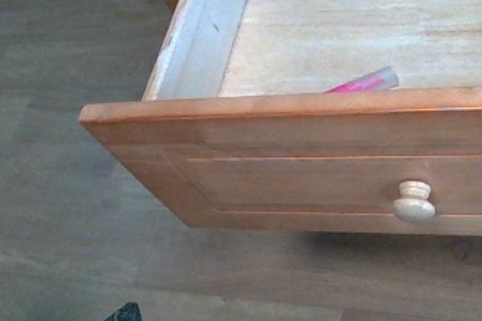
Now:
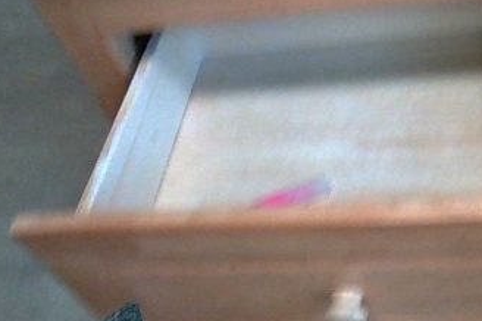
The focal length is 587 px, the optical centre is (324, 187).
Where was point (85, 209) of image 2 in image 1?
[151, 99]
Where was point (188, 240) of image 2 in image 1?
[254, 128]
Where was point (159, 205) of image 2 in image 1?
[223, 94]
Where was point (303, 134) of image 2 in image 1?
[370, 22]
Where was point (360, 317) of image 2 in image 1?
[427, 210]
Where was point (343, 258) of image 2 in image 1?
[412, 148]
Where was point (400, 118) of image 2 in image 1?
[475, 3]
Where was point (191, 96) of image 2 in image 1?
out of view
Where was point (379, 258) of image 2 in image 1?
[451, 148]
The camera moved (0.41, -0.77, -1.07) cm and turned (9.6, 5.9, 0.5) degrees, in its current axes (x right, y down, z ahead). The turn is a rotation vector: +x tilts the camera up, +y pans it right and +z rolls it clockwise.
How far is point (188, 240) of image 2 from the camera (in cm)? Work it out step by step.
Match in image 1: (254, 128)
Lens distortion: small
Without the rotation = (254, 128) rotated by (-9.6, -5.9, -0.5) degrees = (192, 227)
Shift in y = 227 - 240 = -13 px
Pixels from centre = 227 - 187 = 40 px
Depth = (focal length · move down - pixels from centre · move ahead) / shift = (587 · (-0.77) - 40 · (-1.07)) / (-13) = (-451.99 - (-42.8)) / (-13) = -409.19 / (-13) = 31.5 cm
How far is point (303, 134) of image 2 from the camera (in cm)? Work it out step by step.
Match in image 1: (370, 22)
Lens distortion: small
Without the rotation = (370, 22) rotated by (-9.6, -5.9, -0.5) degrees = (308, 125)
Shift in y = 125 - 134 = -9 px, too small to triangulate
Depth ≈ 48.7 cm
